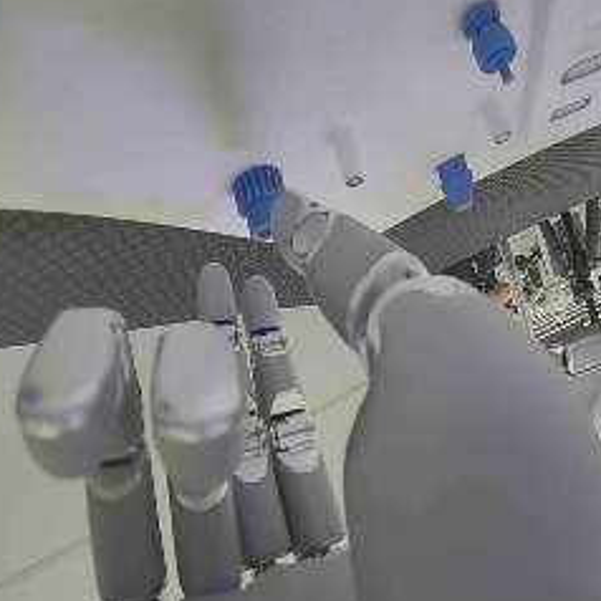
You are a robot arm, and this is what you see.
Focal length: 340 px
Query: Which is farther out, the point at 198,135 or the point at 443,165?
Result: The point at 443,165
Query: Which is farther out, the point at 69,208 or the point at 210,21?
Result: The point at 69,208
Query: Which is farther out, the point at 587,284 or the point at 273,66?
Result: The point at 587,284
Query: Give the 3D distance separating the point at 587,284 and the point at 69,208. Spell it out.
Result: Eight hundred twenty-eight millimetres
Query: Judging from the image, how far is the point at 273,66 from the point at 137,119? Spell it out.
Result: Forty-four millimetres
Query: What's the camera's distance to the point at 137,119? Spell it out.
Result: Ninety-eight millimetres
